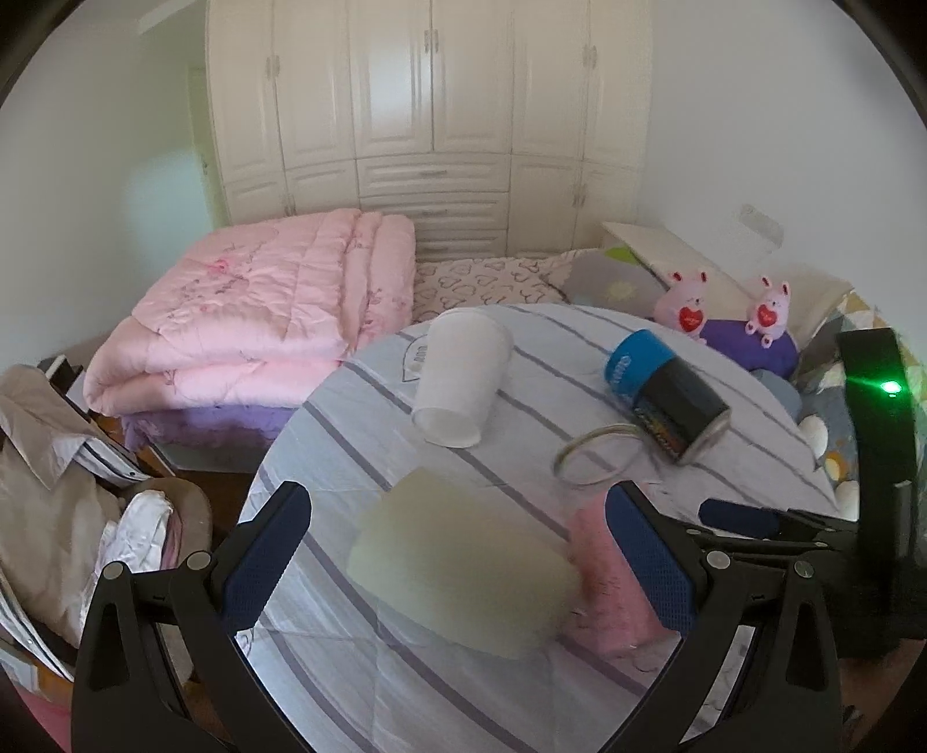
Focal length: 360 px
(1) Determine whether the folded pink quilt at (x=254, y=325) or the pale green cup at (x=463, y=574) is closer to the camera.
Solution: It's the pale green cup.
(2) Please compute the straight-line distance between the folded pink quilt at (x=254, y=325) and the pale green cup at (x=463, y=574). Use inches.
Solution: Around 29.0 inches, point to point.
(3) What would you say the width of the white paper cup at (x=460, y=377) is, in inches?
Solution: 2.5 inches, roughly.
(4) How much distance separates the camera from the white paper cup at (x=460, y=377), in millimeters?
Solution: It's 252 millimeters away.
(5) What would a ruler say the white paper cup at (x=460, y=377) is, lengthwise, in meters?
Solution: I'd say 0.109 meters.
